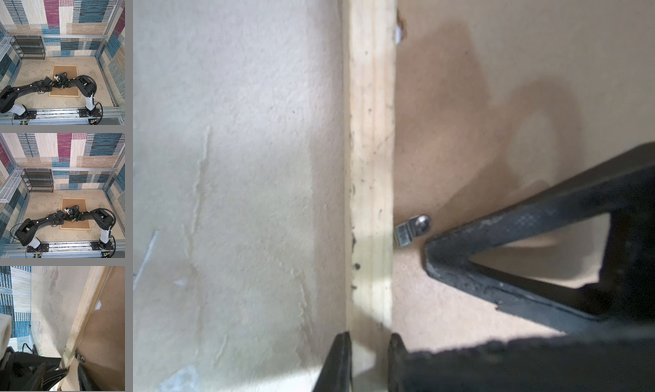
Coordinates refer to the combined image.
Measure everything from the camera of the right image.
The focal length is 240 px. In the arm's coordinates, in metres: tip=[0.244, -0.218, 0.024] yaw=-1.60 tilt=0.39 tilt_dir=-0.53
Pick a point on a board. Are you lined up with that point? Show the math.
Board: pixel (634, 55)
Spot straight below the gripper: (365, 349)
Gap right in the picture ≈ 0.128 m
Gap up in the picture ≈ 0.113 m
Picture right, in the arm's axes = (cos(yaw), sin(yaw)) = (cos(-1.60), sin(-1.60)) = (-0.029, -1.000)
Picture up, in the arm's axes = (-sin(yaw), cos(yaw)) = (1.000, -0.029)
Move = gap right · picture right + gap up · picture up = 0.128 · (-0.029, -1.000) + 0.113 · (1.000, -0.029) = (0.109, -0.131) m
Target = tip + move = (0.244, -0.218) + (0.109, -0.131) = (0.353, -0.349) m
Length of the move = √(0.109² + (-0.131)²) = 0.170 m
Lined up (within 0.02 m)? 0.170 ≥ 0.02, so no
